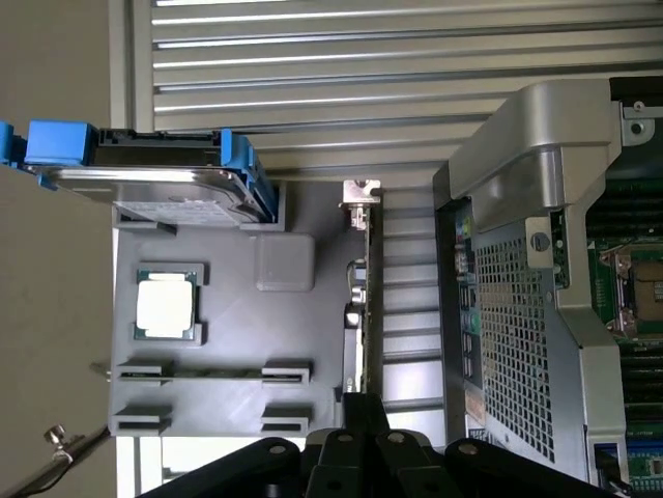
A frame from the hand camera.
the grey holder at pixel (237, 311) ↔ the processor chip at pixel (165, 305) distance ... 5.6 cm.
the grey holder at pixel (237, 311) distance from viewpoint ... 33.1 cm.
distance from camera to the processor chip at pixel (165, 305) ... 31.6 cm.
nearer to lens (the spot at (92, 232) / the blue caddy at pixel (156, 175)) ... The blue caddy at pixel (156, 175).
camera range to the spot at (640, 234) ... 32.7 cm.
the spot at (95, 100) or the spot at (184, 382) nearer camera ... The spot at (184, 382).
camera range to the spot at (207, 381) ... 30.0 cm.
